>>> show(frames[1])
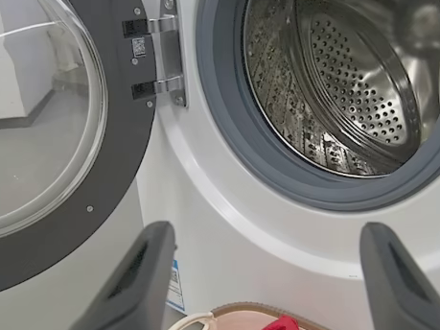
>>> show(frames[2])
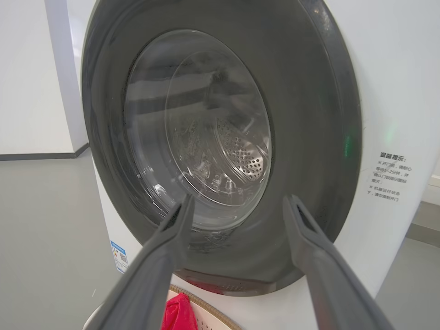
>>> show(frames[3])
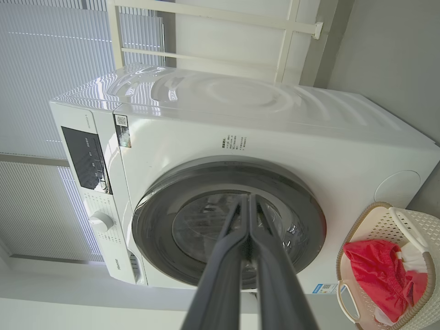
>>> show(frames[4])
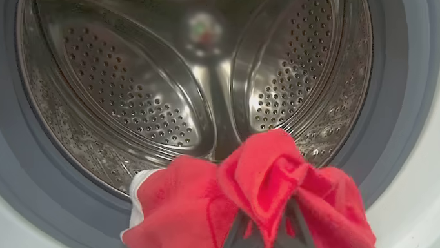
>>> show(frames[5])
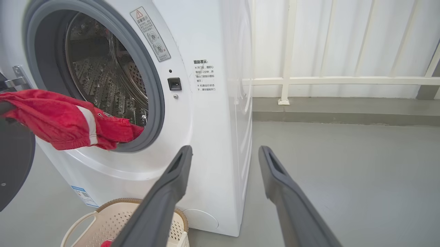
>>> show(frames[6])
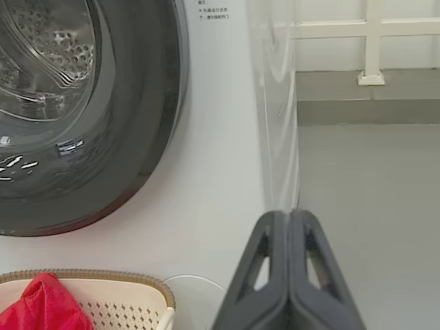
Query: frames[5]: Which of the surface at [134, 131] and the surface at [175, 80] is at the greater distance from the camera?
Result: The surface at [134, 131], by depth.
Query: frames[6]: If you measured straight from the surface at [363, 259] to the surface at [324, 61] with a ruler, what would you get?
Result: ~26.8 inches
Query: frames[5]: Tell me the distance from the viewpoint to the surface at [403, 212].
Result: About 18.1 inches from the camera.
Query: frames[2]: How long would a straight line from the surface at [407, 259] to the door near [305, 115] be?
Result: I'd say 33.7 inches.
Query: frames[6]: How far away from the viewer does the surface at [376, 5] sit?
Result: Around 44.2 inches.
